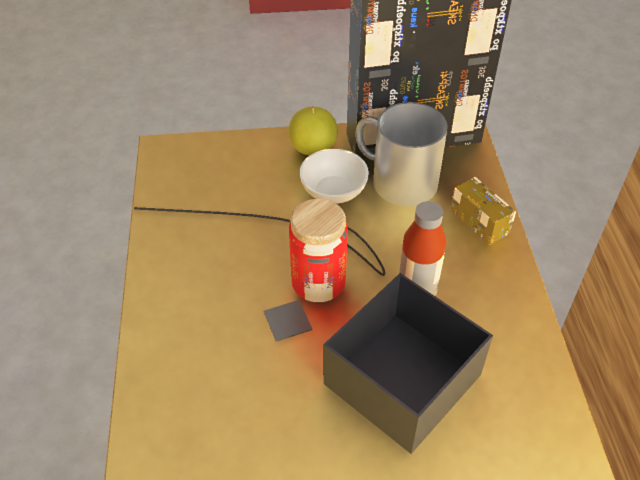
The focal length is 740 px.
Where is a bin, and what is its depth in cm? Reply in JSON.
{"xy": [405, 360], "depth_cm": 86.2}
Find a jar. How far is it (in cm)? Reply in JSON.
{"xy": [318, 250], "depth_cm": 84.0}
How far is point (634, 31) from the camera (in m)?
2.903
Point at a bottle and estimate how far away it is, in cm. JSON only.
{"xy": [424, 247], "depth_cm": 82.4}
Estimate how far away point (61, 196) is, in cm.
232.7
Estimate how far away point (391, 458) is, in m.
0.787
